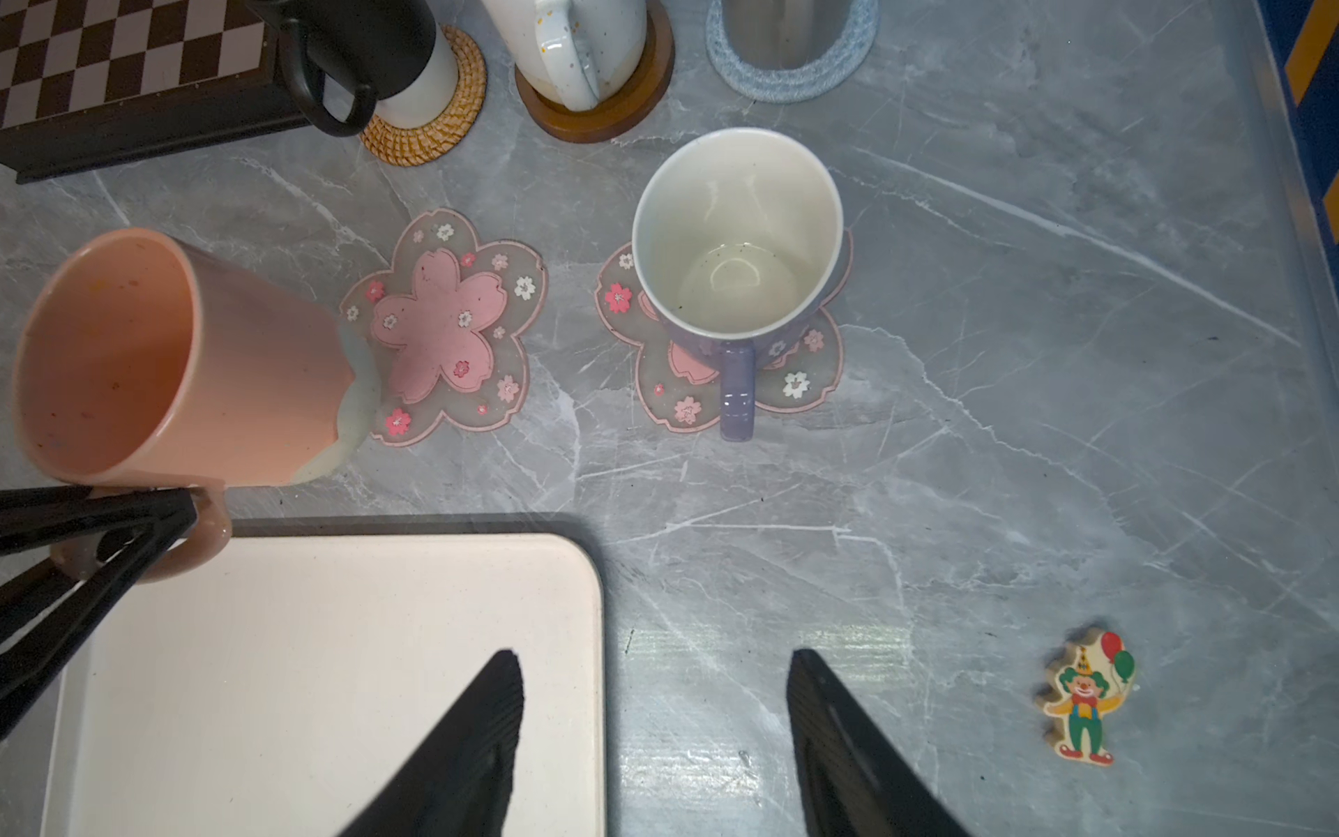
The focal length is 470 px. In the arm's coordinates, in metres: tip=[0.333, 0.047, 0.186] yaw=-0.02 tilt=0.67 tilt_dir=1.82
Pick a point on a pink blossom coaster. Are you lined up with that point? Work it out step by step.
Pink blossom coaster: at (443, 312)
Spot straight below the gripper: (711, 557)
Offset right in the image ≈ -0.176 m
Offset up in the image ≈ 0.146 m
Image right, in the arm's axes = (cos(yaw), sin(yaw)) = (cos(-0.02), sin(-0.02)) = (1.000, -0.020)
Image up, in the arm's axes = (-sin(yaw), cos(yaw)) = (0.020, 1.000)
Move = offset right × image right + offset up × image up = -0.176 × (1.000, -0.020) + 0.146 × (0.020, 1.000) = (-0.173, 0.150) m
Goal = tip + move = (0.333, 0.047) + (-0.173, 0.150) = (0.160, 0.197) m
Distance to move = √((-0.173)² + 0.150²) = 0.229 m
Lined up (within 0.02 m)? 0.229 ≥ 0.02, so no
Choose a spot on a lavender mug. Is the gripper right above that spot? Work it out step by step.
Lavender mug: at (736, 224)
Spot straight below the gripper: (711, 557)
Offset right in the image ≈ 0.020 m
Offset up in the image ≈ 0.166 m
Image right, in the arm's axes = (cos(yaw), sin(yaw)) = (cos(-0.02), sin(-0.02)) = (1.000, -0.020)
Image up, in the arm's axes = (-sin(yaw), cos(yaw)) = (0.020, 1.000)
Move = offset right × image right + offset up × image up = 0.020 × (1.000, -0.020) + 0.166 × (0.020, 1.000) = (0.023, 0.166) m
Goal = tip + move = (0.333, 0.047) + (0.023, 0.166) = (0.356, 0.213) m
Distance to move = √(0.023² + 0.166²) = 0.168 m
Lined up (within 0.02 m)? 0.168 ≥ 0.02, so no
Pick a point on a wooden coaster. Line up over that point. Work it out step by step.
Wooden coaster: at (593, 126)
Spot straight below the gripper: (711, 557)
Offset right in the image ≈ -0.070 m
Offset up in the image ≈ 0.255 m
Image right, in the arm's axes = (cos(yaw), sin(yaw)) = (cos(-0.02), sin(-0.02)) = (1.000, -0.020)
Image up, in the arm's axes = (-sin(yaw), cos(yaw)) = (0.020, 1.000)
Move = offset right × image right + offset up × image up = -0.070 × (1.000, -0.020) + 0.255 × (0.020, 1.000) = (-0.065, 0.256) m
Goal = tip + move = (0.333, 0.047) + (-0.065, 0.256) = (0.268, 0.303) m
Distance to move = √((-0.065)² + 0.256²) = 0.264 m
Lined up before the move (within 0.02 m)? 0.264 ≥ 0.02, so no
